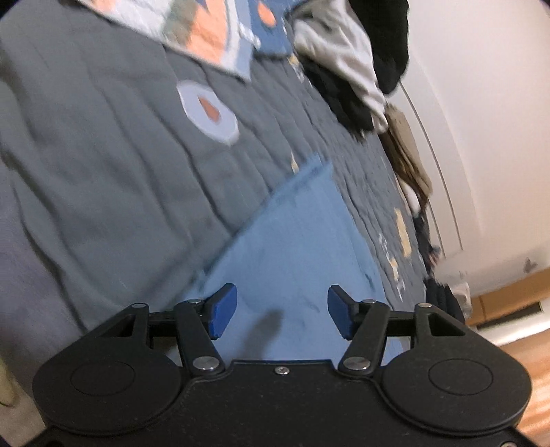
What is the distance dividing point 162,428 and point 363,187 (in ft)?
1.976

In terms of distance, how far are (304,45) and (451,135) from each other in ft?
4.949

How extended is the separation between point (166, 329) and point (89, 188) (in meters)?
0.081

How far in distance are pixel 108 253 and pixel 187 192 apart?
0.222 feet

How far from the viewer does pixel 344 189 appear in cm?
43.3

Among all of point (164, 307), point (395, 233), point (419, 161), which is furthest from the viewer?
point (419, 161)

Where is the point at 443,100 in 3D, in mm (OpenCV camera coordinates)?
(1122, -884, 1376)

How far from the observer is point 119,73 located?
0.419ft

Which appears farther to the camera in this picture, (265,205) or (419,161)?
(419,161)

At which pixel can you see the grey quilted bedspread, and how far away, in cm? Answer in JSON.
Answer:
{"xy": [102, 171], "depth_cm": 11.0}

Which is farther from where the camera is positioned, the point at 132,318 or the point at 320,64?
the point at 320,64

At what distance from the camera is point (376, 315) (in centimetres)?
8.7

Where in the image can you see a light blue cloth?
[295,248]

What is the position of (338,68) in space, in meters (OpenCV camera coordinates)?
(0.131, -0.369, 0.506)

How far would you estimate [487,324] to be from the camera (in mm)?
1544

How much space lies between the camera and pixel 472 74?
1.208 metres

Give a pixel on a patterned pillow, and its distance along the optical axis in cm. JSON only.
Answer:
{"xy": [193, 31], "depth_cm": 20.0}

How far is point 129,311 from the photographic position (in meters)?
0.084

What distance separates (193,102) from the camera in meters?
0.183

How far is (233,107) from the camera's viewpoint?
0.235 meters
